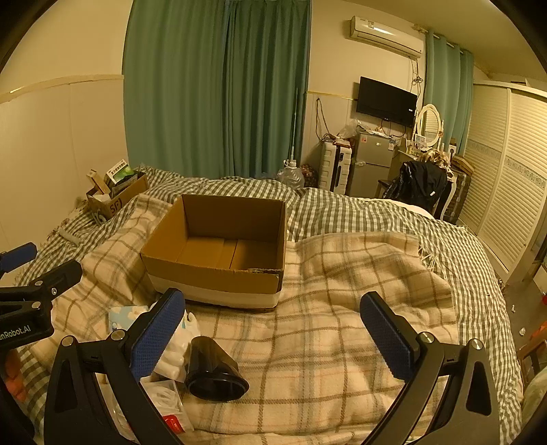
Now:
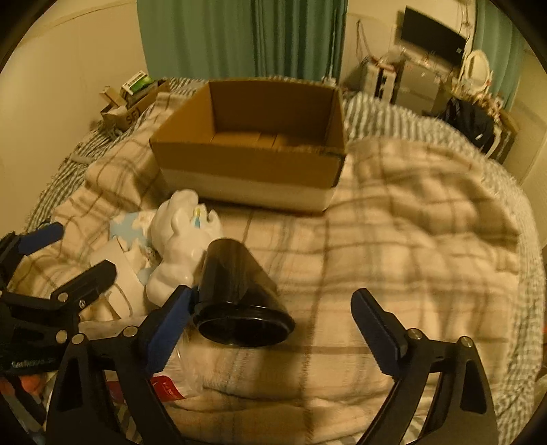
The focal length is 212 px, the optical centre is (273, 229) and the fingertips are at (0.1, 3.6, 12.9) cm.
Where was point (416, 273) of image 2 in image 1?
[341, 348]
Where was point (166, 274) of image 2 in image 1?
[168, 357]
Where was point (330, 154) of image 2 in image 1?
[272, 272]
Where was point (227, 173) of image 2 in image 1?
[200, 284]
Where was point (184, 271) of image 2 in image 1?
[179, 355]
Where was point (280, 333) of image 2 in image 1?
[241, 391]
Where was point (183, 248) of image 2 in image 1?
[177, 342]
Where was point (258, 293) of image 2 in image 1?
[225, 368]
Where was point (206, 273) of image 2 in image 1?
[192, 356]
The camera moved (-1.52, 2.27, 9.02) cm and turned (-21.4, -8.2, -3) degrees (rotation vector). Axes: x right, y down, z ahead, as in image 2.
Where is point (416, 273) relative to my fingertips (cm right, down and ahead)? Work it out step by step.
In image 1: (341, 348)
Lens distortion: too large to triangulate
Depth by eye ~ 15.2 cm
Right of the camera ~ 12.7 cm
Down from the camera ~ 3.9 cm
From the fingertips = (right, down, depth) - fingertips = (12.7, 3.9, 15.2) - (0.1, 3.6, 12.9) = (12.6, 0.3, 2.3) cm
Would closing now pinch that exact spot? no
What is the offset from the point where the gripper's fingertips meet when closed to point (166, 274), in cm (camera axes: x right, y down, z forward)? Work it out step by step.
In image 1: (168, 357)
Lens distortion: too large to triangulate
Depth by eye ~ 13.6 cm
Right of the camera ~ -7.7 cm
Down from the camera ~ 3.2 cm
From the fingertips = (right, down, depth) - fingertips = (-7.7, 3.2, 13.6) - (0.1, 3.6, 12.9) = (-7.8, -0.4, 0.7) cm
Would closing now pinch that exact spot? no
